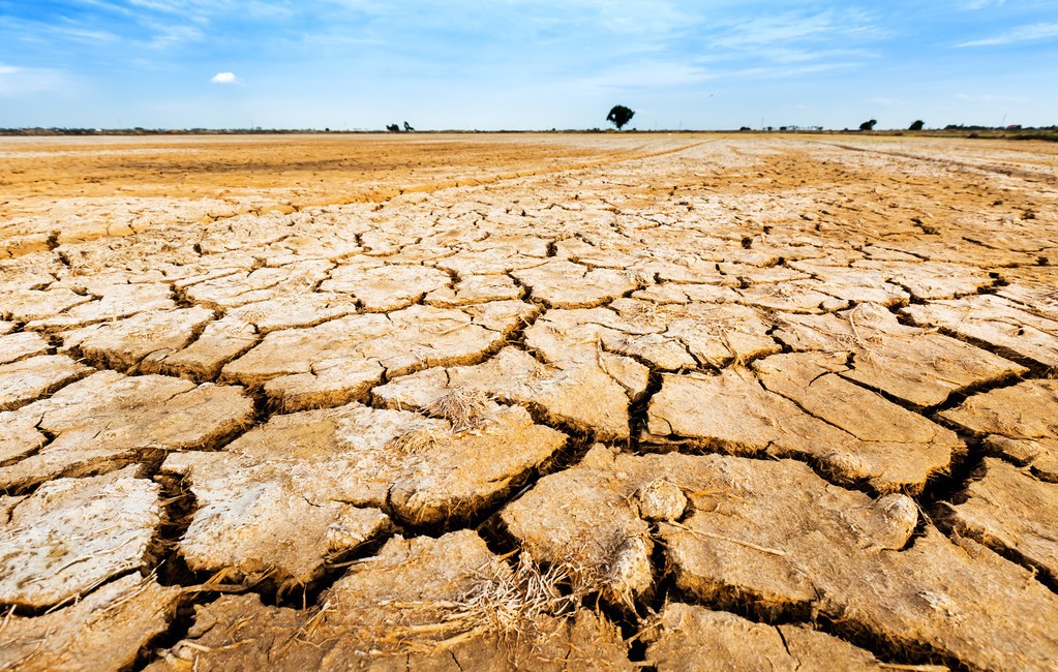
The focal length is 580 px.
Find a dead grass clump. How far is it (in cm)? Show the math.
Location: (503, 607)
Edges: (384, 638), (596, 581)
Size in the image = sqrt((596 - 384)**2 + (638 - 581)**2) = 220 px
True size ~ 25.0 cm
Depth = focal length * true size / size in the image = 580 * 25.0 / 220 = 65.9 cm
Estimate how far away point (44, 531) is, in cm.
74.7
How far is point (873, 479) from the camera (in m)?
0.863
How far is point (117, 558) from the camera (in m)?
0.707
